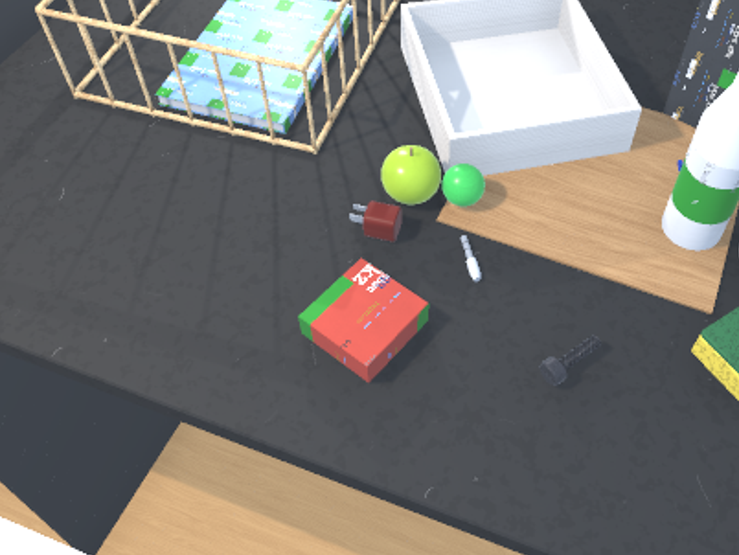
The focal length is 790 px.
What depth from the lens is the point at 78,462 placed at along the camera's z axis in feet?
4.51

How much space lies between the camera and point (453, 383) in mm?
680

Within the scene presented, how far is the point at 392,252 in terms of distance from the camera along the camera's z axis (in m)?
0.77

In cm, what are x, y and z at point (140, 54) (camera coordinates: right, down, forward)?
(-26.6, -26.1, 95.1)

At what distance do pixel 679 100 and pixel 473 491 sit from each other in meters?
0.49

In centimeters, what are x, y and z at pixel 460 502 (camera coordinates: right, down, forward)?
(7.1, 17.6, 61.9)

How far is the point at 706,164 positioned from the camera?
0.66 m

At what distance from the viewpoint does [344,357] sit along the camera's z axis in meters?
0.68

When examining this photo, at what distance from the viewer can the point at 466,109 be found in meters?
0.87

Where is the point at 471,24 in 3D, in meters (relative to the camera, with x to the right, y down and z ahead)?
(0.120, -0.300, 0.923)

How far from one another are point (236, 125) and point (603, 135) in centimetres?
39.5

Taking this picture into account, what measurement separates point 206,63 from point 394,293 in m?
0.39

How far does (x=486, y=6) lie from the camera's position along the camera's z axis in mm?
905

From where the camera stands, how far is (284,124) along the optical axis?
85.4cm

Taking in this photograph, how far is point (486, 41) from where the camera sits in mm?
938

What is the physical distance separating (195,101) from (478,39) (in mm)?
339
